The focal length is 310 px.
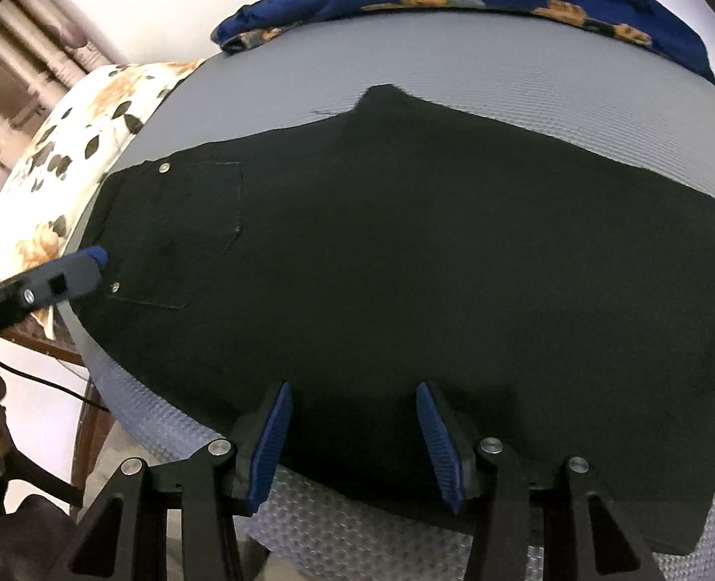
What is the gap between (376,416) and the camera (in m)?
0.119

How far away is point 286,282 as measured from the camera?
0.512ft

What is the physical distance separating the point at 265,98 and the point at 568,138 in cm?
29.3

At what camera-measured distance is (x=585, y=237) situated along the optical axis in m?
0.120

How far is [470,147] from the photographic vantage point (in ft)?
0.519

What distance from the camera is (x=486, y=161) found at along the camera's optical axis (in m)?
0.151

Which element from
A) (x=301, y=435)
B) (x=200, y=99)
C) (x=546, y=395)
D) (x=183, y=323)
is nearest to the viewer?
(x=546, y=395)

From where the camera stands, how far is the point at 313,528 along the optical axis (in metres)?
0.106

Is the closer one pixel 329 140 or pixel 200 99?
pixel 329 140

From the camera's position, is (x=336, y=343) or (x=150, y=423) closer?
(x=336, y=343)

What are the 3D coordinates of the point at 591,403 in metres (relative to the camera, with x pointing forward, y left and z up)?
(0.095, -0.096, -0.044)

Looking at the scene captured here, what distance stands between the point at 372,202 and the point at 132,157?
1.607ft

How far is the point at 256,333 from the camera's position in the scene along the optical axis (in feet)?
0.491

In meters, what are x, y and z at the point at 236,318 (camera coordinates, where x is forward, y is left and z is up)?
(0.157, 0.064, -0.014)

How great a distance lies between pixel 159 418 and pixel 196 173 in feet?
0.607

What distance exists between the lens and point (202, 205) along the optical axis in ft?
0.653

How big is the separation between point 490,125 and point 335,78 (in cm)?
17.4

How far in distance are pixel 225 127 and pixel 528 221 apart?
312 mm

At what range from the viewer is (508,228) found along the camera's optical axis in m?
0.134

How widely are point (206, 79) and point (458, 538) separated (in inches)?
25.70

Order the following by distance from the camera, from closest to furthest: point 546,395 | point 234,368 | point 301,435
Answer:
point 546,395 < point 301,435 < point 234,368

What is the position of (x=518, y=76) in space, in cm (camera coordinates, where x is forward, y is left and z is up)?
(18.9, -13.4, 18.1)

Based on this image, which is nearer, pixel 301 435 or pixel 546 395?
pixel 546 395
